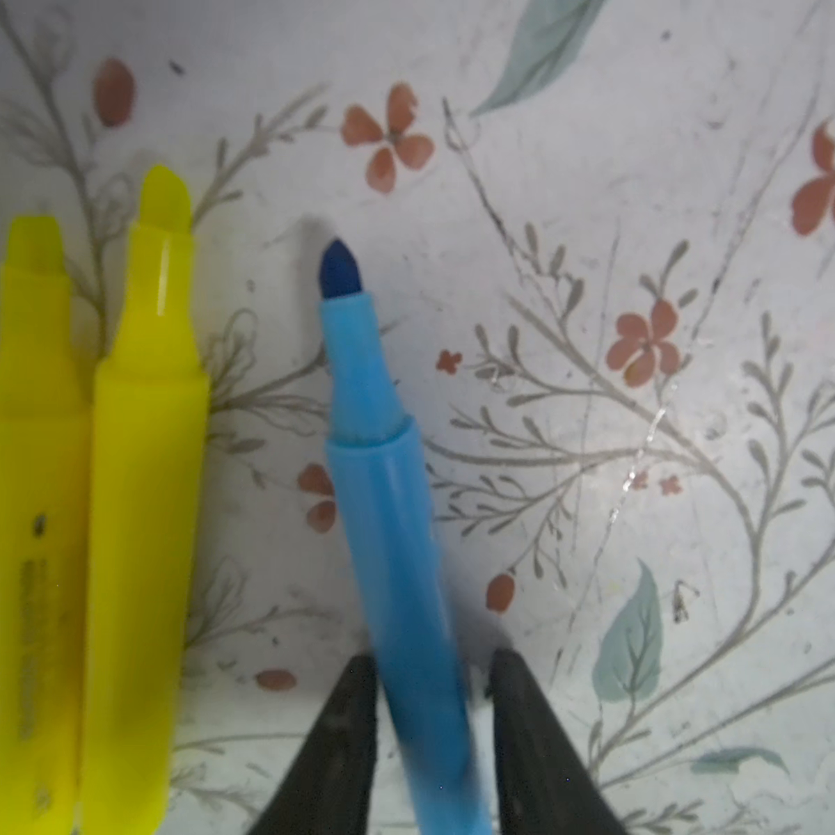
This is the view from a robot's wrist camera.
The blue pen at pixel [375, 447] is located 5.3 centimetres from the end effector's fingertips.
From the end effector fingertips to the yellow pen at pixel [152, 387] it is 7.4 centimetres.
